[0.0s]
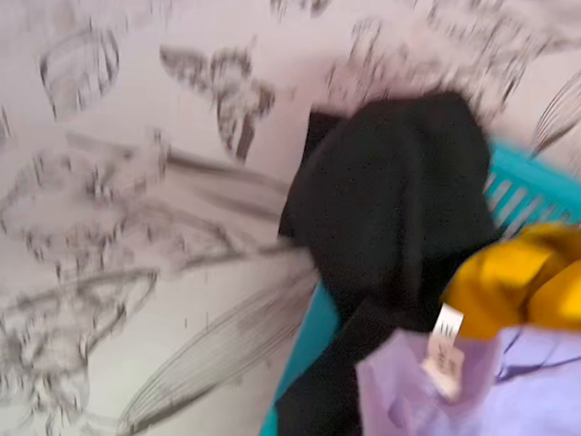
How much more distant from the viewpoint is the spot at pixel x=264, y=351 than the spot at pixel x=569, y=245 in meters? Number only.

0.07

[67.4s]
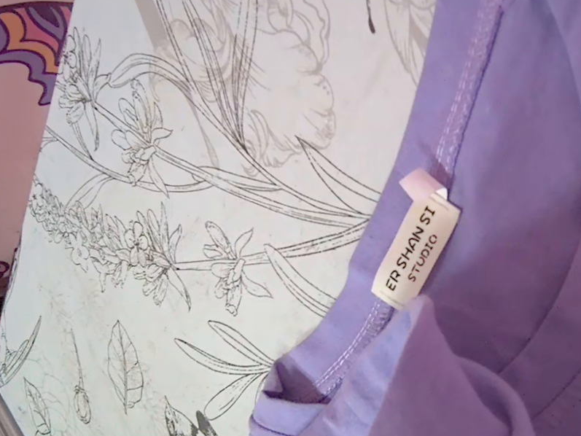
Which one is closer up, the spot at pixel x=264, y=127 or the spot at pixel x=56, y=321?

spot at pixel x=264, y=127

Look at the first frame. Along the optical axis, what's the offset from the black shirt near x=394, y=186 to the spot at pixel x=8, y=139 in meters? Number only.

0.14

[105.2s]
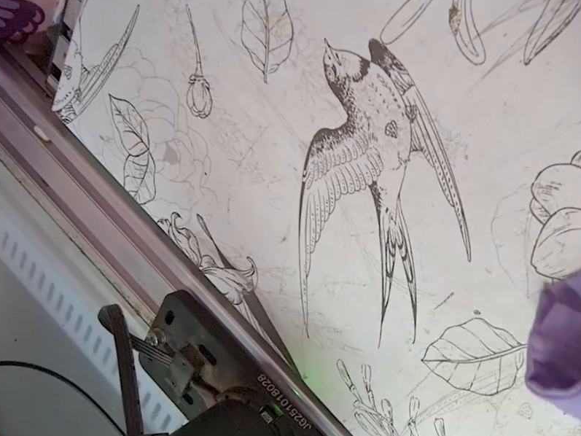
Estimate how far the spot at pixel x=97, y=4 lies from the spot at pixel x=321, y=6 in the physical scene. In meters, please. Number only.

0.15

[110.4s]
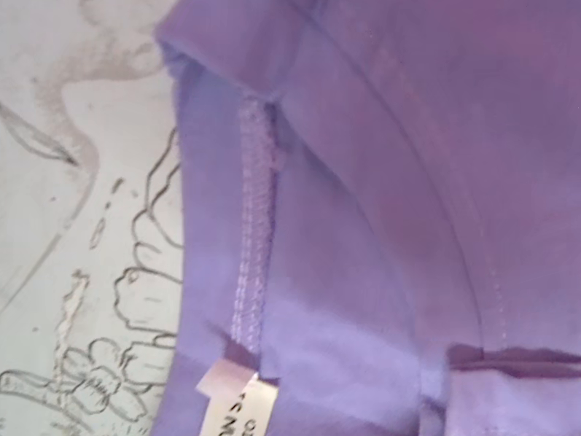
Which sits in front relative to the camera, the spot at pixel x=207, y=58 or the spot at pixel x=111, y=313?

spot at pixel x=207, y=58

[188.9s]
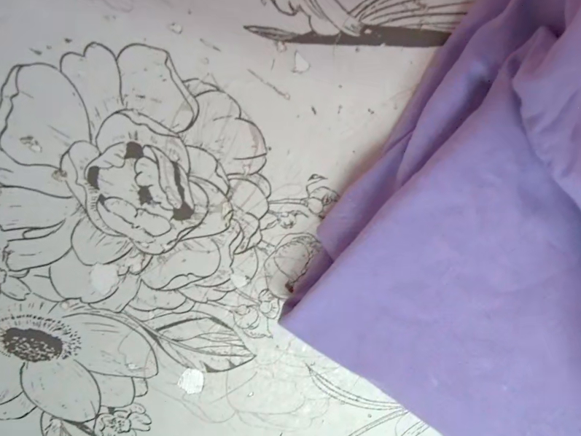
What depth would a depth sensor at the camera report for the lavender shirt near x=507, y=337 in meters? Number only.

0.19

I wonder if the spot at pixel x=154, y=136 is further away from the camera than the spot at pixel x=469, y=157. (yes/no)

Yes.

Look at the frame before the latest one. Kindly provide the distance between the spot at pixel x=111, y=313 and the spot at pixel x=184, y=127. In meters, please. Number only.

0.05

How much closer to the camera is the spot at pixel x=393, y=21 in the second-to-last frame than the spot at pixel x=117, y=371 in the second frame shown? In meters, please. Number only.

0.20

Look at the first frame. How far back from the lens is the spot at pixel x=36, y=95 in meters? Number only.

0.39

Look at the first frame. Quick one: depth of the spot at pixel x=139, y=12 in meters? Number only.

0.41

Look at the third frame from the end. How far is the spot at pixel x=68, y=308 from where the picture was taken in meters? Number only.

0.42

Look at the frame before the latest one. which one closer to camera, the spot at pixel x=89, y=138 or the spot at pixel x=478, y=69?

spot at pixel x=478, y=69

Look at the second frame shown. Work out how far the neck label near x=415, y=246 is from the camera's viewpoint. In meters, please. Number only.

0.16

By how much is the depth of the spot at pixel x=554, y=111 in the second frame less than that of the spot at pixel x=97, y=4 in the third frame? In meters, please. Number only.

0.22

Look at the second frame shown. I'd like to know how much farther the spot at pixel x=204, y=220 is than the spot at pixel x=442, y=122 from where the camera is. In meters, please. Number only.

0.09

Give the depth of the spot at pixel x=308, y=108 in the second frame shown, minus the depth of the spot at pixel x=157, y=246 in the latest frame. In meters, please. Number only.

-0.04

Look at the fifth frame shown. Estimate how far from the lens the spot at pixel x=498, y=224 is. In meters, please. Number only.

0.19

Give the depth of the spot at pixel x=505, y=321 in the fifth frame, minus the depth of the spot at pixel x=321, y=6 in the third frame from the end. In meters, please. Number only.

-0.06

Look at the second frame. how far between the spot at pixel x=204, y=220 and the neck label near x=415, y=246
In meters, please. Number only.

0.11

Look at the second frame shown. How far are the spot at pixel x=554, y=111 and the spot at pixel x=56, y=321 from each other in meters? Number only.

0.32

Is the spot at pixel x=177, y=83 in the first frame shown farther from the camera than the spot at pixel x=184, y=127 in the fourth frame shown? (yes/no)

Yes.

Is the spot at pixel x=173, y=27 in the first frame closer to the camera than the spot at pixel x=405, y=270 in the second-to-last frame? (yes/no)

No.

